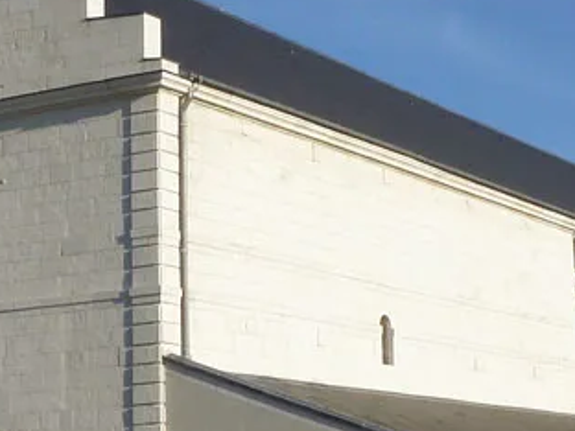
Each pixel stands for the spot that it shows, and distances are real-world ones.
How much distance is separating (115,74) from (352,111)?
7201 mm

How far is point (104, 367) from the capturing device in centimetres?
2265

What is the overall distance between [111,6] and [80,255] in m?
3.88

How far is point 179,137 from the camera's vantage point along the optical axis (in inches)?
910

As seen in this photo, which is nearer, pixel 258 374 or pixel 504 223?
pixel 258 374

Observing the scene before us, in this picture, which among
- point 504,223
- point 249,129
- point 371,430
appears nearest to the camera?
point 371,430

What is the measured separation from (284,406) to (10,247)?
15.9 ft

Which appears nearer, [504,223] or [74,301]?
[74,301]

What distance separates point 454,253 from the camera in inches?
1174

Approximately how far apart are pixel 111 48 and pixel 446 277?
8.64 metres

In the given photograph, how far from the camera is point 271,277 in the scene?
24.6 meters

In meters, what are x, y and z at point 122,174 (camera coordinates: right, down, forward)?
(-2.17, -0.55, 22.97)

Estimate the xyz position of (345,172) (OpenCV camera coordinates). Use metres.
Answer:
(0.88, -0.66, 26.61)

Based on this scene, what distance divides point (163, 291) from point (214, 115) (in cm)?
286

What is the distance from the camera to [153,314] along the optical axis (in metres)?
22.3

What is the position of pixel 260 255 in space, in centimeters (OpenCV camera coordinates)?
(-37, 55, 2443)

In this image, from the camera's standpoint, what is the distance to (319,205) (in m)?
25.9

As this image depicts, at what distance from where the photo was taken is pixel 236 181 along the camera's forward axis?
2412cm

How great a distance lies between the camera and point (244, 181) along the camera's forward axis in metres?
24.3

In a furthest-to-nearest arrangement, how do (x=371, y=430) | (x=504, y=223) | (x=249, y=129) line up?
(x=504, y=223) → (x=249, y=129) → (x=371, y=430)

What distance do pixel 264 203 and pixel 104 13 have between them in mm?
3485

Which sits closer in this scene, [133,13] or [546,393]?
[133,13]

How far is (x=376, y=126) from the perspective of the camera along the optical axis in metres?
29.7
